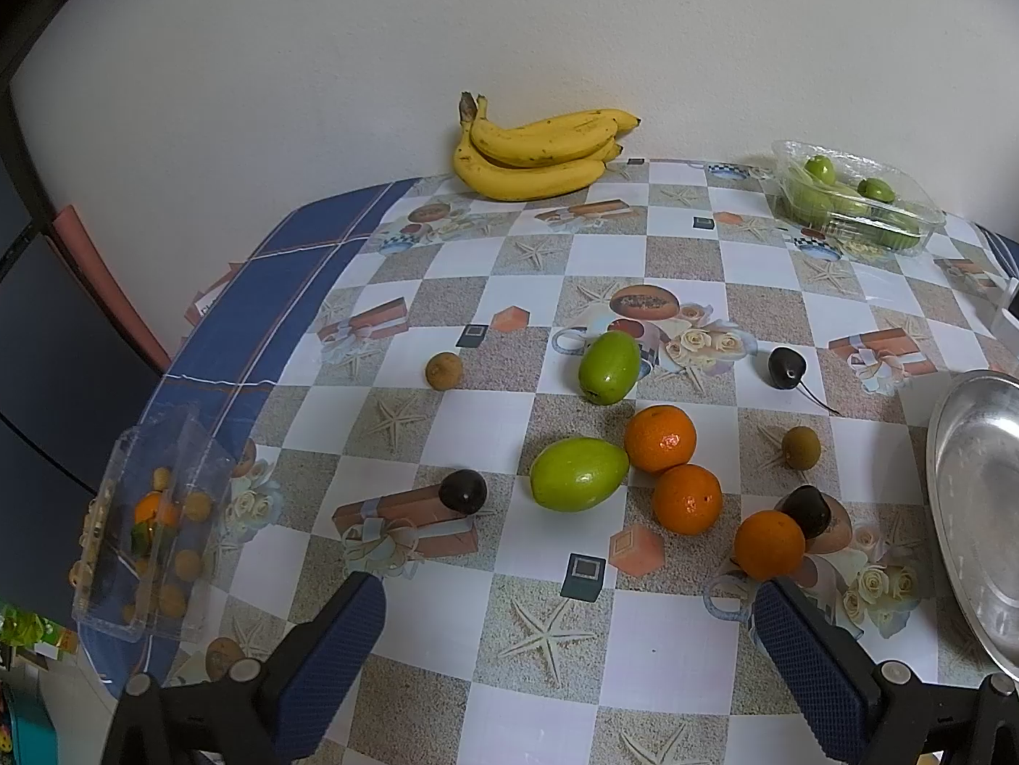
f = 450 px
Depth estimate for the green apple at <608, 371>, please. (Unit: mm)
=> 263
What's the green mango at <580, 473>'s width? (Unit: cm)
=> 5.2
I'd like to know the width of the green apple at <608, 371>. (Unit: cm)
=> 3.8
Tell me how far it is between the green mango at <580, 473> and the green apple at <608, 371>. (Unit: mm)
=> 70
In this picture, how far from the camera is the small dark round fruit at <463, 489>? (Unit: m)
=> 0.249
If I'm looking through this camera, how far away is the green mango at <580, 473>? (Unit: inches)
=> 9.0
